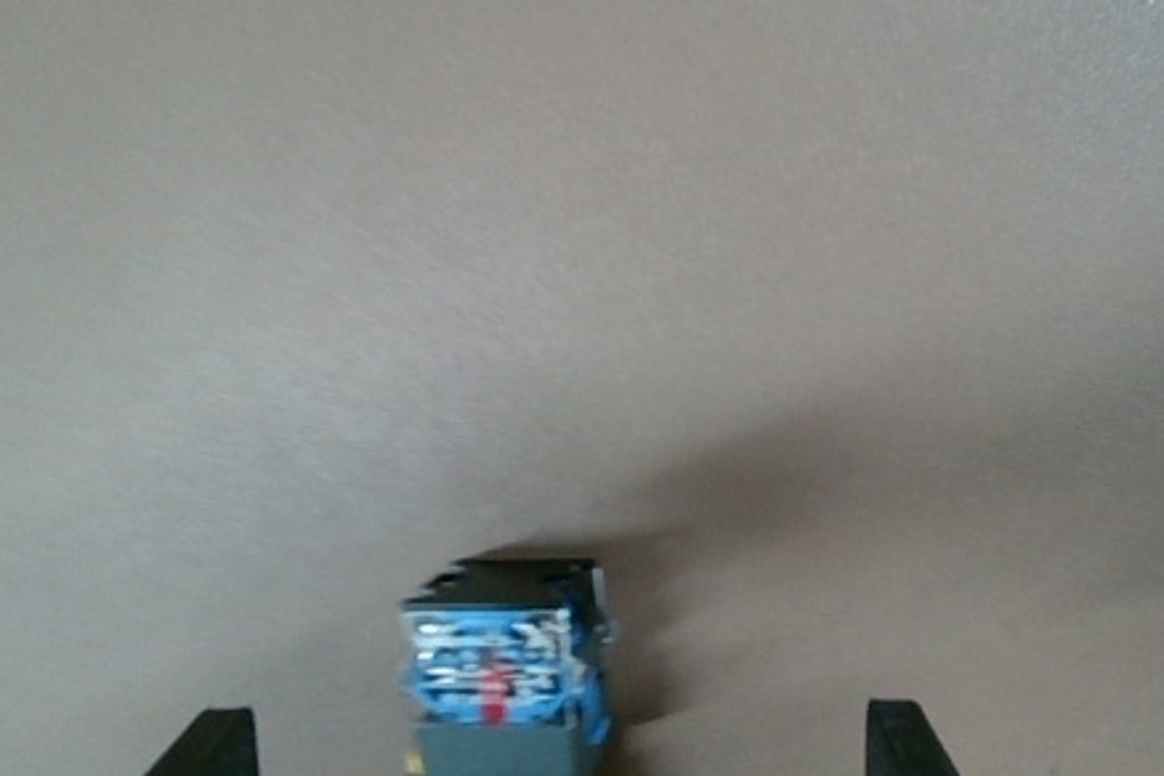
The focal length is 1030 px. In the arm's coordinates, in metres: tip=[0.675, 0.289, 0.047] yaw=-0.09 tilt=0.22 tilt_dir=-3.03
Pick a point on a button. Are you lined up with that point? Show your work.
Button: pixel (508, 686)
Going straight down, the gripper lands at: (636, 605)
Error right in the image ≈ -0.019 m
Error up in the image ≈ -0.008 m
Image right, in the arm's axes = (cos(yaw), sin(yaw)) = (cos(-0.09), sin(-0.09)) = (0.996, -0.090)
Image up, in the arm's axes = (-sin(yaw), cos(yaw)) = (0.090, 0.996)
Move = error right * image right + error up * image up = -0.019 * (0.996, -0.090) + (-0.008) * (0.090, 0.996) = (-0.020, -0.006) m
Goal = tip + move = (0.675, 0.289) + (-0.020, -0.006) = (0.655, 0.283) m
Distance to move = sqrt((-0.020)^2 + (-0.006)^2) = 0.021 m
Lined up (within 0.02 m)? 0.021 >= 0.02, so no
